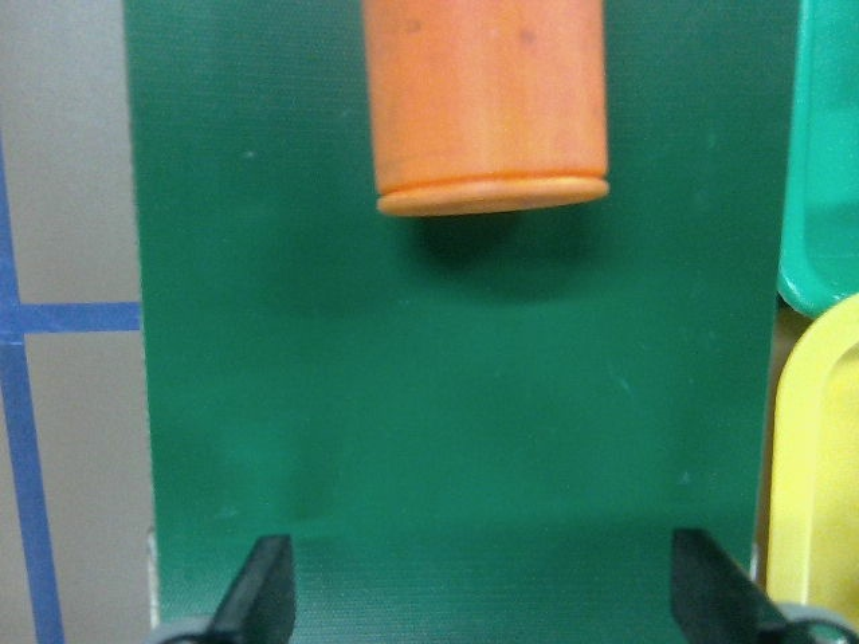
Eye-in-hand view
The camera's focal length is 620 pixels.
> How far into the scene is the orange cylinder located at (487, 87), counting from the camera?
~4.4 inches.
